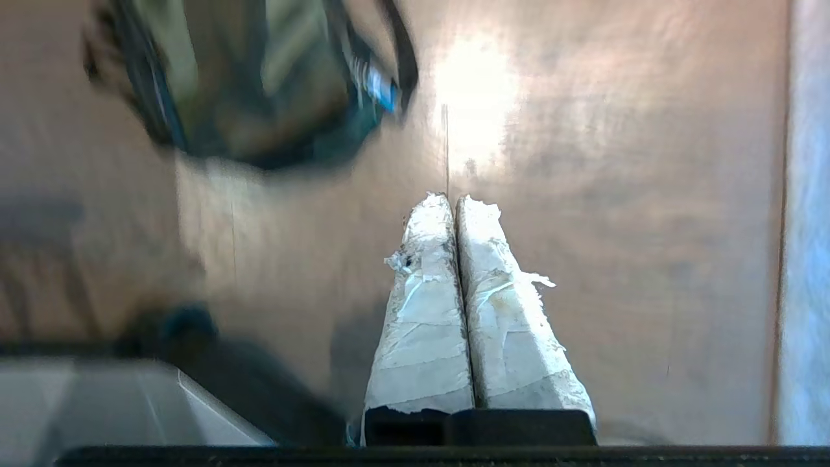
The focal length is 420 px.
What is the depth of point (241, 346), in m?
0.577
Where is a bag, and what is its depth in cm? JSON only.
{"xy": [255, 83], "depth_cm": 39.3}
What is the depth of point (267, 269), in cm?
56.9
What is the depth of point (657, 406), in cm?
57.1
